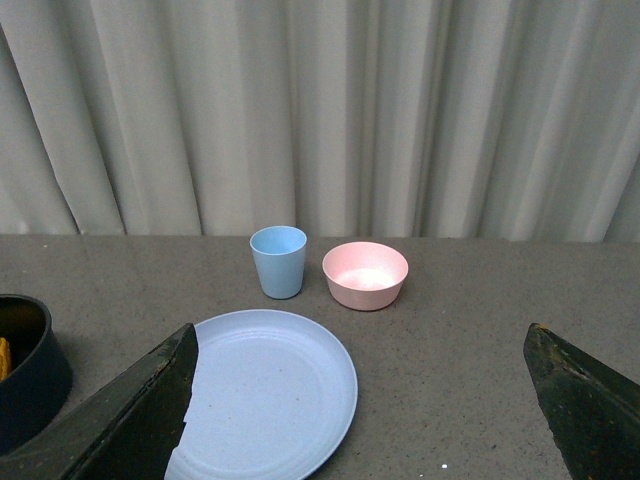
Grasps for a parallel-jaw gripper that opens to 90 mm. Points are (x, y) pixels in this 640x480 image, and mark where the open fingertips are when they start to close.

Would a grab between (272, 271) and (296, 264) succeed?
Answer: No

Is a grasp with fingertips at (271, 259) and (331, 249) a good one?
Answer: No

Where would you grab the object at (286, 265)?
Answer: [[248, 269], [311, 267]]

